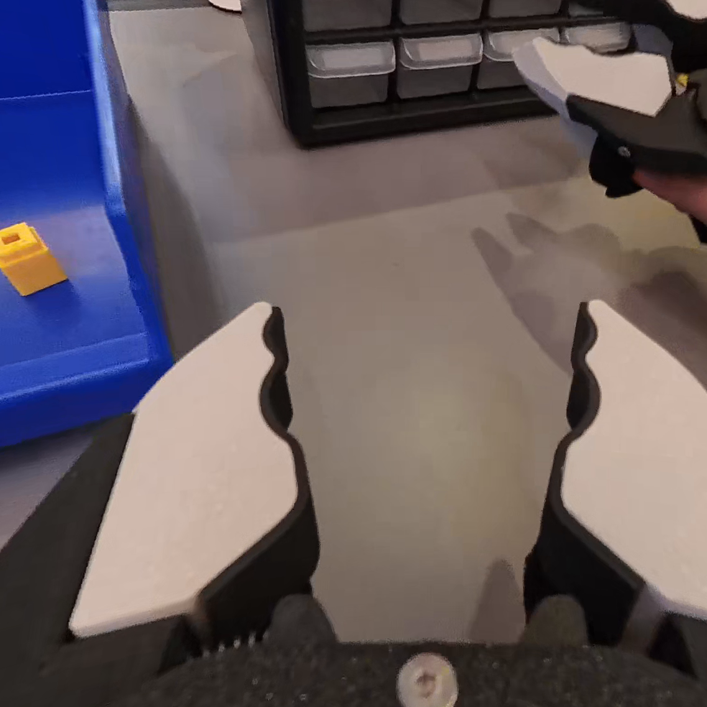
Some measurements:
distance from camera to the bare grey worktop at pixel (407, 258) (cm): 27.6
range to the blue bin at pixel (109, 142) (cm): 16.5
spatial distance the blue bin at pixel (109, 142) to the surface at (699, 413) (cm): 17.4
